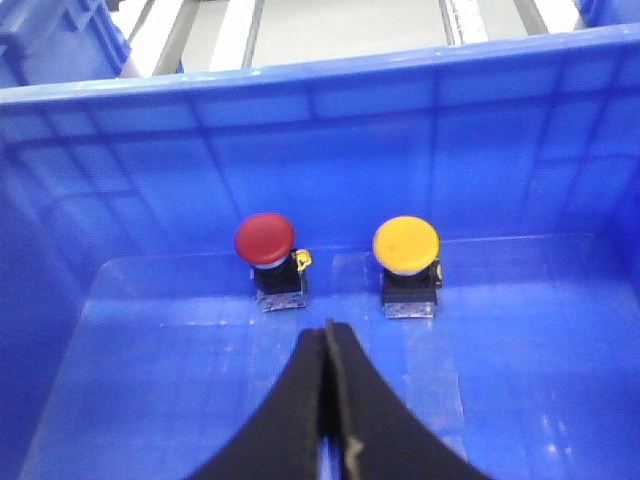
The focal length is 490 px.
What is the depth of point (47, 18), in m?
0.448
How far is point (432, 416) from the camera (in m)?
0.305
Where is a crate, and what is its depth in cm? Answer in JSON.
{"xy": [61, 40], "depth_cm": 47.8}
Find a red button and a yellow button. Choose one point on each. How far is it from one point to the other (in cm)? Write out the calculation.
Red button: at (265, 235), depth ≈ 31.1 cm
Yellow button: at (405, 240), depth ≈ 29.5 cm
Difference across the image ≈ 8.6 cm
Depth difference = 31.1 - 29.5 = 1.6 cm
Distance = sqrt(difference across the image^2 + depth difference^2) = sqrt(8.6^2 + 1.6^2) = 8.7 cm
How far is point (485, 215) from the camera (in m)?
0.357
